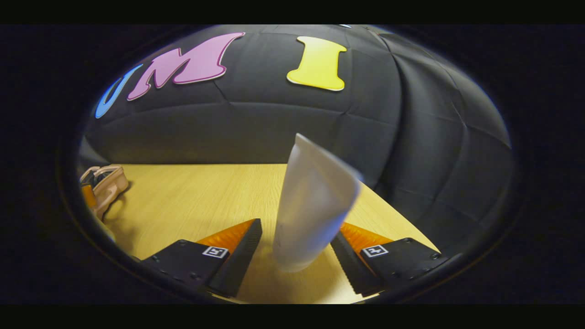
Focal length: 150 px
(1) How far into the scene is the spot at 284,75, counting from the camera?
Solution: around 0.305m
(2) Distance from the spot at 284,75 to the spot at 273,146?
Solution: around 0.239m
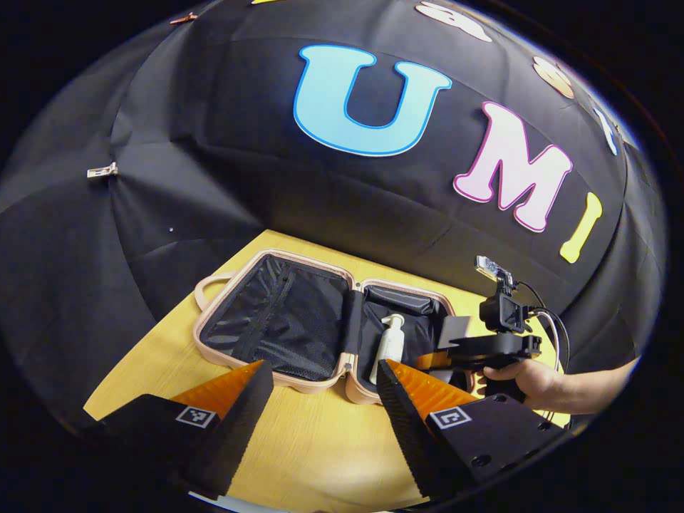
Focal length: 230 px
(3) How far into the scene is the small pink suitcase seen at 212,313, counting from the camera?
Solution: around 0.325m
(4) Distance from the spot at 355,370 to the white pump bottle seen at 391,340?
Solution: around 0.135m
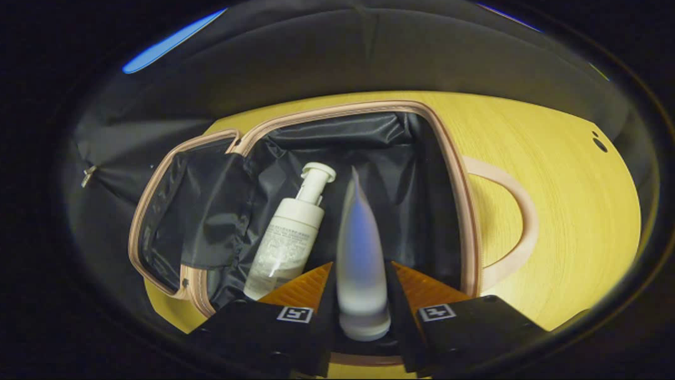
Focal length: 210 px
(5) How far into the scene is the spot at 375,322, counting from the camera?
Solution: around 0.075m
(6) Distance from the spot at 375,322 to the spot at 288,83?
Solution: around 0.463m
